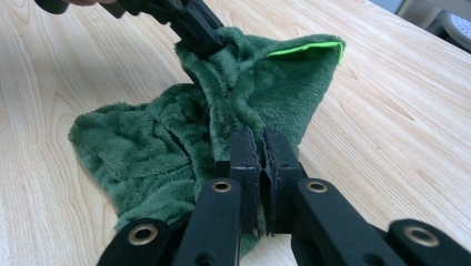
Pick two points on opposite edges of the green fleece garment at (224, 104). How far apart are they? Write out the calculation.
Physical span ~ 18.4 cm
Edges: (96, 179), (338, 38)
Apparent span = sqrt((338 - 96)**2 + (179 - 38)**2) = 280 px
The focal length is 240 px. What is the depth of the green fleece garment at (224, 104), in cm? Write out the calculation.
Distance = focal length * physical span / apparent span = 240 * 18.4 / 280 = 15.8 cm
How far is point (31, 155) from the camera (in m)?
0.18
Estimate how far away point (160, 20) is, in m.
0.18
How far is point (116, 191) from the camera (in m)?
0.16
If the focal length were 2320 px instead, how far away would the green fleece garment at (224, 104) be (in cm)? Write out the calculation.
Distance = focal length * physical span / apparent span = 2320 * 18.4 / 280 = 152.5 cm
